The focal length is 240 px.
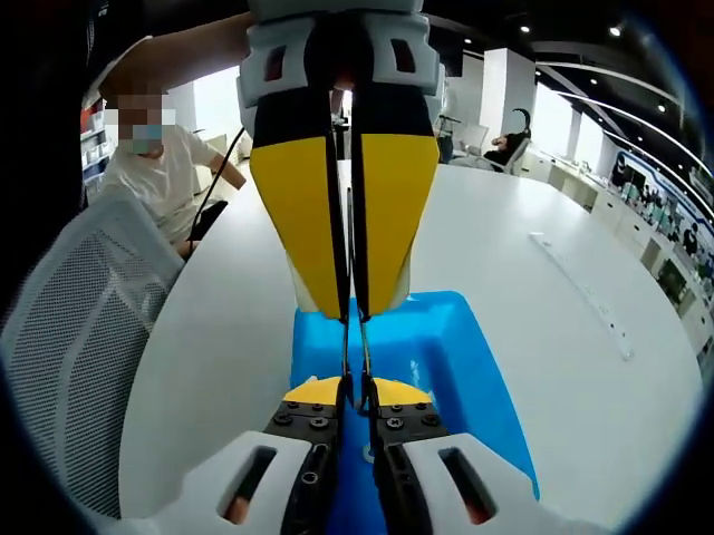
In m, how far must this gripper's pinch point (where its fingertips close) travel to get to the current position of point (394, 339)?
0.07

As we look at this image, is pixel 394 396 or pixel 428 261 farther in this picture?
pixel 428 261

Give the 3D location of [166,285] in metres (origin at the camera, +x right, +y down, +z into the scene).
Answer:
(-0.262, 0.017, 0.241)

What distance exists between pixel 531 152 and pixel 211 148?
369.7 centimetres

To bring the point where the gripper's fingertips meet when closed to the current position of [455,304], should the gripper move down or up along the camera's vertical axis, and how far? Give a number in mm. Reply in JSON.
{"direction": "up", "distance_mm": 38}

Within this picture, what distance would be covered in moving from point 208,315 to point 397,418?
0.22 metres

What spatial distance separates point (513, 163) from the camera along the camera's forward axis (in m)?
1.64

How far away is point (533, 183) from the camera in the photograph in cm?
71.3

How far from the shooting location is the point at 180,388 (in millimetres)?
141

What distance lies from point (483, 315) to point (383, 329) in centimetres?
11.7

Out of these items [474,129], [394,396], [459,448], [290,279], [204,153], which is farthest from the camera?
[474,129]

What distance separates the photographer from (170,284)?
0.25 meters

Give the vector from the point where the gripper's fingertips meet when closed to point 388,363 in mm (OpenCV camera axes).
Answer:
(19, 10, 50)

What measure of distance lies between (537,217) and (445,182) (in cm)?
25.2

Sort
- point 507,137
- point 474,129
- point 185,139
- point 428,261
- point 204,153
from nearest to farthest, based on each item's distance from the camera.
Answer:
point 428,261, point 185,139, point 204,153, point 507,137, point 474,129

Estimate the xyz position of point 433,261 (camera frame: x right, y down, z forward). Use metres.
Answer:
(0.092, -0.015, 0.286)

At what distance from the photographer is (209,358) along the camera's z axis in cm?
17.0

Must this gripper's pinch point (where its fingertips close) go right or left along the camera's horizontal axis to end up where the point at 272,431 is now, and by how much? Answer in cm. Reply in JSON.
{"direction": "left", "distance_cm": 3.2}

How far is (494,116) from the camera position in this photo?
2.83m

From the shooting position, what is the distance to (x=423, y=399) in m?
0.08

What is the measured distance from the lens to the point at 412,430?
63mm

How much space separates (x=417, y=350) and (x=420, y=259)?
13.5cm

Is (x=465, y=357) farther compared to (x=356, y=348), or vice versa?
(x=356, y=348)

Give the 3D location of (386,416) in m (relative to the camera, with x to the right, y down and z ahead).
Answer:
(0.009, 0.050, 0.072)

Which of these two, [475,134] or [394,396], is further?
[475,134]

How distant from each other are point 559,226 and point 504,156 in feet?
5.83

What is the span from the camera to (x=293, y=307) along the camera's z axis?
22.4 cm
